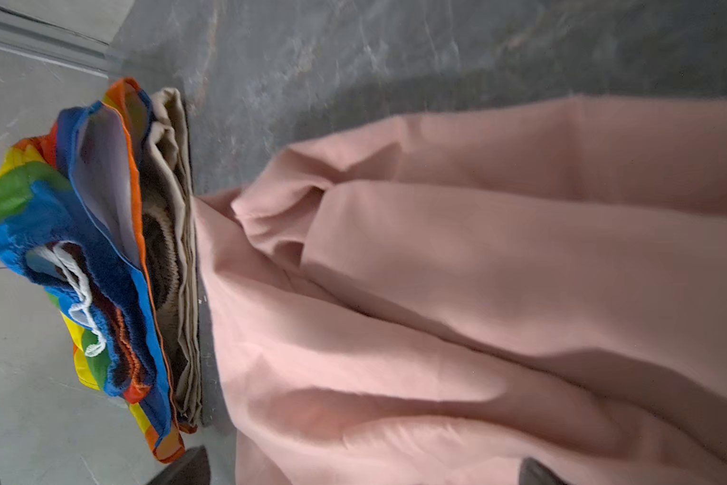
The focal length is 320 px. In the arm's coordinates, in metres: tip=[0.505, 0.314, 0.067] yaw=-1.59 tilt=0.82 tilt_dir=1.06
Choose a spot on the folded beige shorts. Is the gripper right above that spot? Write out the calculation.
Folded beige shorts: pixel (180, 273)
Where the gripper would land: (394, 441)
Gap right in the image ≈ -0.269 m
Gap up in the image ≈ 0.034 m
Image right, in the arm's axes = (cos(yaw), sin(yaw)) = (cos(-1.59), sin(-1.59)) = (-0.019, -1.000)
Image up, in the arm's axes = (-sin(yaw), cos(yaw)) = (1.000, -0.019)
Move = gap right × image right + gap up × image up = -0.269 × (-0.019, -1.000) + 0.034 × (1.000, -0.019) = (0.039, 0.268) m
Goal = tip + move = (0.505, 0.314) + (0.039, 0.268) = (0.544, 0.582) m
Length of the move = √(0.039² + 0.268²) = 0.271 m
Lined up (within 0.02 m)? 0.271 ≥ 0.02, so no
